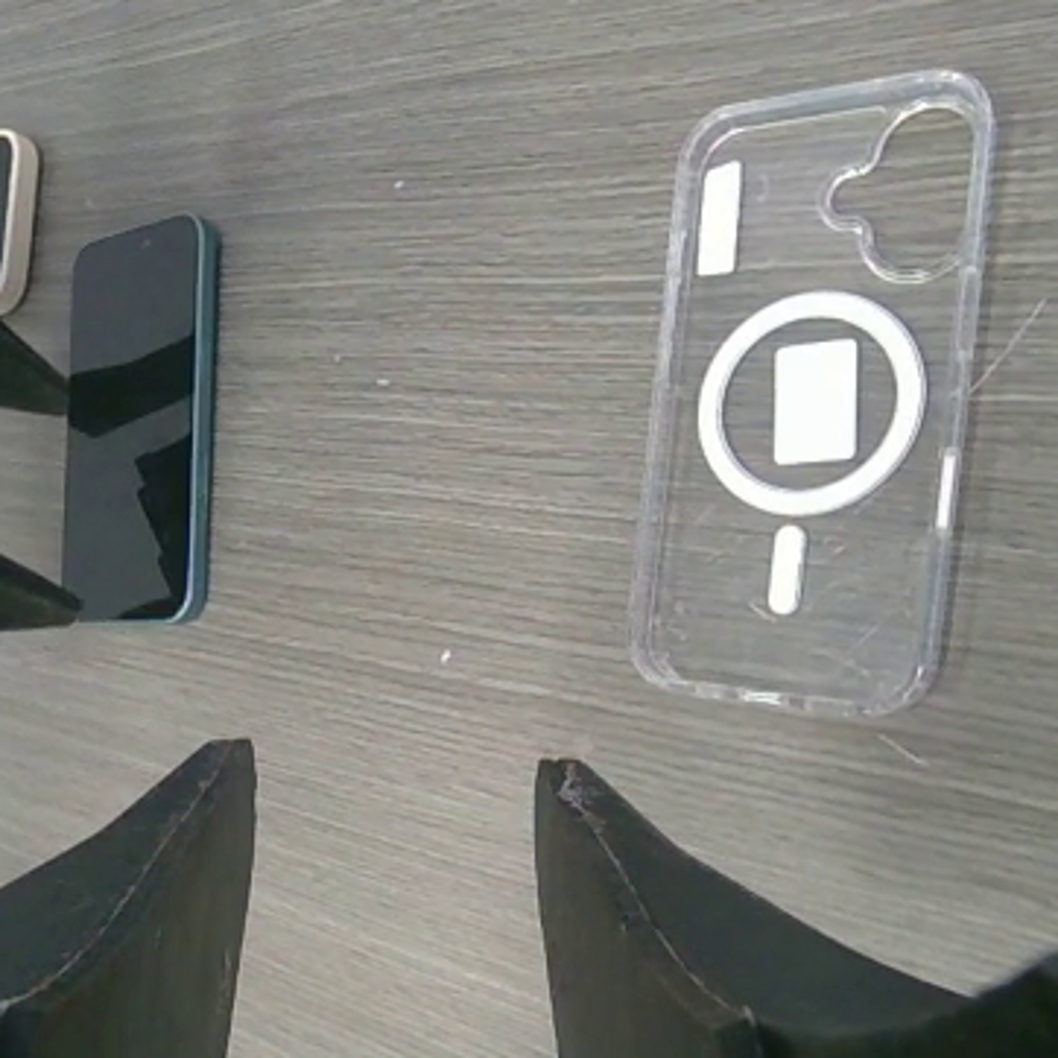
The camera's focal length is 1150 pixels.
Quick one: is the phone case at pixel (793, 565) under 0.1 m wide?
Yes.
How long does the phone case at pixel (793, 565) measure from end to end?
0.156 m.
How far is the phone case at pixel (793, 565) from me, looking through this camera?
0.285 m.
